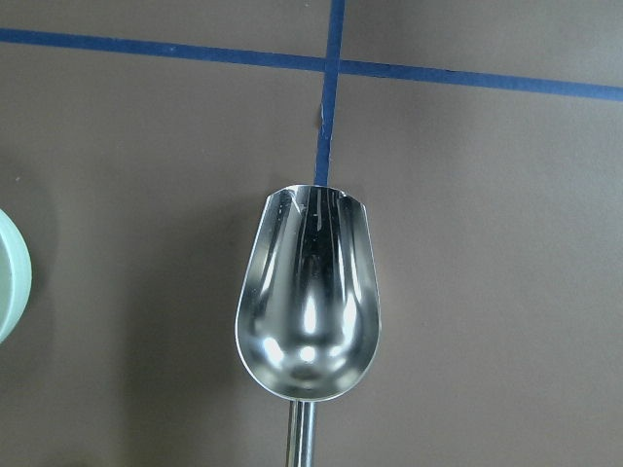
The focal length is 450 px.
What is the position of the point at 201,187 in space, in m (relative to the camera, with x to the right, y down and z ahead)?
(-0.084, -0.034, 0.337)

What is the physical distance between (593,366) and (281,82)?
12.73 inches

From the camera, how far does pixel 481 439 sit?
1.144ft

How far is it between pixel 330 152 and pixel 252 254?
0.10 m

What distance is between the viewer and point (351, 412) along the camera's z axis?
346 mm

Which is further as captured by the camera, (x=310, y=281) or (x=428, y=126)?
(x=428, y=126)

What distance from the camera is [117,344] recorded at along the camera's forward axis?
0.34m

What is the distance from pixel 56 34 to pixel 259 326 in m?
0.26

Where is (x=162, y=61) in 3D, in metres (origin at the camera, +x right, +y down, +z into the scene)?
(-0.111, -0.126, 0.333)

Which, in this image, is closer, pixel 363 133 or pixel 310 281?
pixel 310 281

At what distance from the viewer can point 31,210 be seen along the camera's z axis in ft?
1.10

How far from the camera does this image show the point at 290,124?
33.6 cm

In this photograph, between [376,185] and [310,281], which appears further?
[376,185]

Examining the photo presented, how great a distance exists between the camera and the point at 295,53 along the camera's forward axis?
0.33 metres

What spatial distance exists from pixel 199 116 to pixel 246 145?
0.04 m

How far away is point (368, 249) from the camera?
326 millimetres

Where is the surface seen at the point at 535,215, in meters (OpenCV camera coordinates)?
(0.170, -0.013, 0.342)

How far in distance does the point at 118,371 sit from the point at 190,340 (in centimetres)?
6.0

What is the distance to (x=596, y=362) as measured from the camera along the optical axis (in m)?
0.35

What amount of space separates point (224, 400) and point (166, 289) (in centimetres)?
9.6

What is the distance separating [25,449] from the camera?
343 mm
